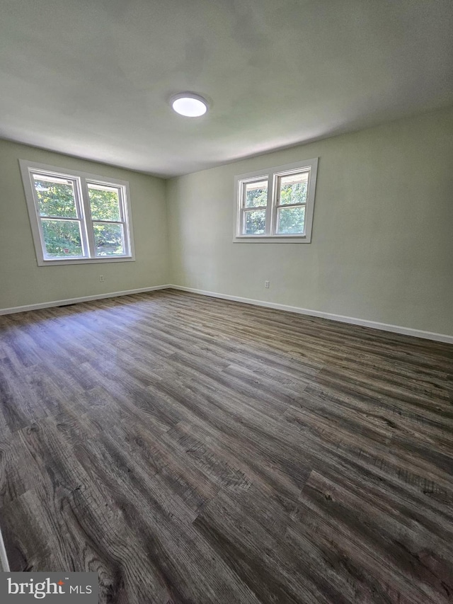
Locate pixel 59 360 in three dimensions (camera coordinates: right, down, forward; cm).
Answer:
(-169, 59, 230)

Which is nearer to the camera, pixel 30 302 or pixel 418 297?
pixel 418 297

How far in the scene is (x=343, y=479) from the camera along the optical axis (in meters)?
1.16

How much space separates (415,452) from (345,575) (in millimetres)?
851

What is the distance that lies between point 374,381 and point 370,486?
41.9 inches

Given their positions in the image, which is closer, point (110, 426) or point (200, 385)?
point (110, 426)

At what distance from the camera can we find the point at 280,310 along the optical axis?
13.6ft

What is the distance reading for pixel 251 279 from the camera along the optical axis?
447 cm

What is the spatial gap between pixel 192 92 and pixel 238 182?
2101 millimetres

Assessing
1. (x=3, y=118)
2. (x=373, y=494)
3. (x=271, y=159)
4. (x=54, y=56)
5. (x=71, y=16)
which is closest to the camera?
(x=373, y=494)

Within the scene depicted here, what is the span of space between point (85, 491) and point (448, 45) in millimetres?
3750

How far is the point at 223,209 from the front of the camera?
4590mm

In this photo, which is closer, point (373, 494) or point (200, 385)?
point (373, 494)

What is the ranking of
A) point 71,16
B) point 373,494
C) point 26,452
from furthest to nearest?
point 71,16, point 26,452, point 373,494

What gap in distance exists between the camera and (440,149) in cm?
258

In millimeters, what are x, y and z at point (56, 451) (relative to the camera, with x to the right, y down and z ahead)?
(-969, 850, 1297)

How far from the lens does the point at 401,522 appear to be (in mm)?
979

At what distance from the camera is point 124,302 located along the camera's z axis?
456 cm

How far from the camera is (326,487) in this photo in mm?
1121

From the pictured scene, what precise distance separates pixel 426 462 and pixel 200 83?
335 cm

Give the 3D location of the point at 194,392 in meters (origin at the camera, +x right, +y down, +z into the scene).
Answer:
(-0.26, 0.73, 1.82)

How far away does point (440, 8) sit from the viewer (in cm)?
147

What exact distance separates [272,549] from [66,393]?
1.72 m
